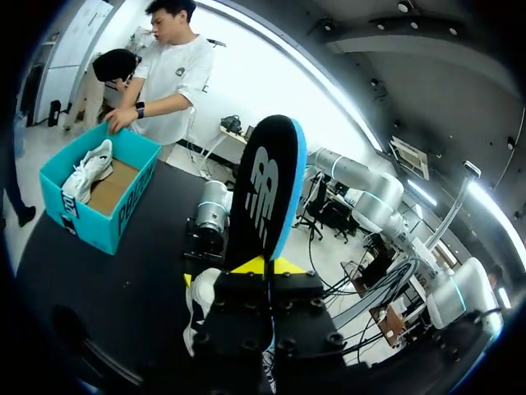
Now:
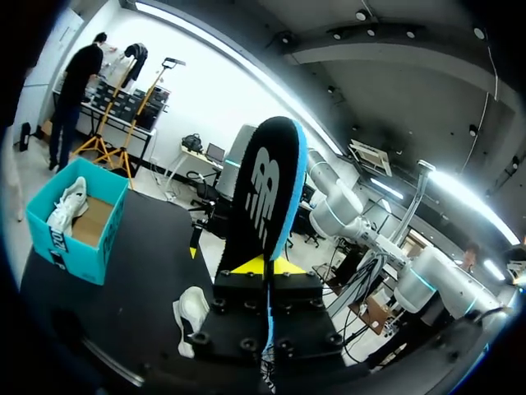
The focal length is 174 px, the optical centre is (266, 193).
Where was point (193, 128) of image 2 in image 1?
[233, 109]
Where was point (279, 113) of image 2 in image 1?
[322, 103]
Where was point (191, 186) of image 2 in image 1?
[227, 167]
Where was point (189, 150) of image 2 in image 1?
[228, 130]
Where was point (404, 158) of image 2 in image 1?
[442, 163]
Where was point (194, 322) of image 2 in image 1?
[206, 307]
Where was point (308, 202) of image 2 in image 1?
[343, 196]
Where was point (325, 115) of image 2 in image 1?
[367, 108]
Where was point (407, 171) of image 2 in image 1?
[444, 177]
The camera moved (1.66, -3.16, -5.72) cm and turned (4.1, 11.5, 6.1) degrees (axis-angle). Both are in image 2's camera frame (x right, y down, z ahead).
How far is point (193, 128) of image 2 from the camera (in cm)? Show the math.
Same point in image 1: (233, 109)
Lens distortion: too large to triangulate
Depth by eye ≈ 294.4 cm
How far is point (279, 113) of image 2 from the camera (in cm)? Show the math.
Same point in image 1: (322, 103)
Lens distortion: too large to triangulate
Depth by eye ≈ 368.5 cm
